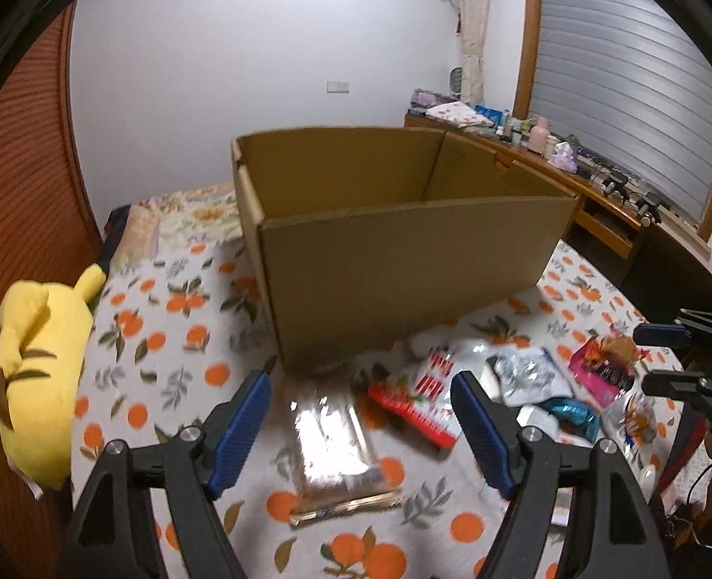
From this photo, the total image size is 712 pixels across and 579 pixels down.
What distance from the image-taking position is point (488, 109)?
158.8 centimetres

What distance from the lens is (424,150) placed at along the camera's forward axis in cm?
38.3

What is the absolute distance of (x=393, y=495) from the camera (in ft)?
0.441

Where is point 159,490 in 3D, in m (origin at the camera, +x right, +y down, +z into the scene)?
(-0.126, 0.125, 0.118)

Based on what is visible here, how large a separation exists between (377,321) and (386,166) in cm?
26.5

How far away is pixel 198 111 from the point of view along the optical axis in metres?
1.383

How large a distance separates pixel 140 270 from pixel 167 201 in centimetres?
93.8

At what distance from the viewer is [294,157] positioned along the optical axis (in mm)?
317

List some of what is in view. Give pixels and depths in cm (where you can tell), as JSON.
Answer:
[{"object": "orange-print bedsheet", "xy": [176, 343], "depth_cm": 20.9}, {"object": "clear brown packet", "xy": [334, 438]}, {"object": "wooden desk", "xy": [595, 192], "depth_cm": 94.8}, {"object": "open cardboard box", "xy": [401, 249], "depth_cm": 15.9}, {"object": "yellow plush toy", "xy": [39, 362]}]

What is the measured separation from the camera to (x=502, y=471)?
0.060m

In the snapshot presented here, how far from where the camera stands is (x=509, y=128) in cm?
149.5

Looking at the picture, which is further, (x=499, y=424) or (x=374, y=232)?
(x=374, y=232)

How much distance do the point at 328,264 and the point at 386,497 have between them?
0.133 m

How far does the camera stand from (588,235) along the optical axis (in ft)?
3.853

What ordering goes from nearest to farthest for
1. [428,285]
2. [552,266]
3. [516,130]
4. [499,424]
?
[499,424], [428,285], [552,266], [516,130]

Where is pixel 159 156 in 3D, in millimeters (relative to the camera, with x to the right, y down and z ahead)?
(-1289, -877, 1432)

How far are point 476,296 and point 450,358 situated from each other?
73 millimetres

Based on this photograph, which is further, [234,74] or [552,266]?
[234,74]
